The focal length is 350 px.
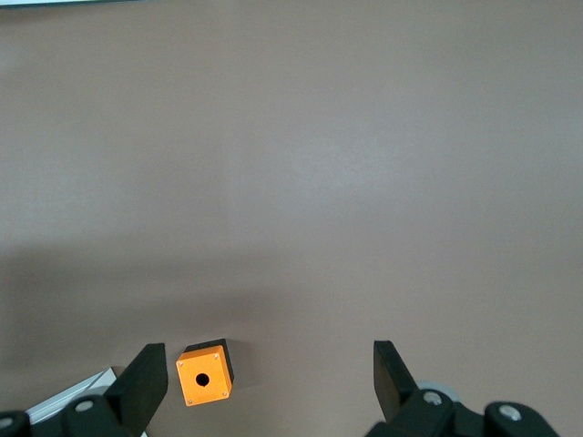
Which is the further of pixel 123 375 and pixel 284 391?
pixel 284 391

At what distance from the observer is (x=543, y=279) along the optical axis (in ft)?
2.072

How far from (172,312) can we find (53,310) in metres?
0.213

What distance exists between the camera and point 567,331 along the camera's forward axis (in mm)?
638

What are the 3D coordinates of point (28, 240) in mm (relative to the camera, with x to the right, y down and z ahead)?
(-466, 37, 614)

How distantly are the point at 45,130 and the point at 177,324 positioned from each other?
408 millimetres

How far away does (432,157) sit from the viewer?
2.022 ft

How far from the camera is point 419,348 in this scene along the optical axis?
0.637m

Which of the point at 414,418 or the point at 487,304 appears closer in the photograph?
the point at 414,418

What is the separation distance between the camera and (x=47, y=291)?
2.035 feet

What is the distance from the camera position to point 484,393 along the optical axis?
64.4cm

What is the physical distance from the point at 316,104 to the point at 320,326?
15.42 inches

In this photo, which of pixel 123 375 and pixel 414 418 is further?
pixel 123 375

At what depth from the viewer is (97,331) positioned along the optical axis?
0.626m

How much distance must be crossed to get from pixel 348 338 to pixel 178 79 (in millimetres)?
543

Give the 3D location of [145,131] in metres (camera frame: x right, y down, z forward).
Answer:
(-0.256, -0.153, 0.606)

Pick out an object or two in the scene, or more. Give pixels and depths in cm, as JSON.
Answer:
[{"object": "orange cube", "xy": [205, 374], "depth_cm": 58.6}, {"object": "brown tabletop", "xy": [319, 164], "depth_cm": 61.4}]

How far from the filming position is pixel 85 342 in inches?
24.68
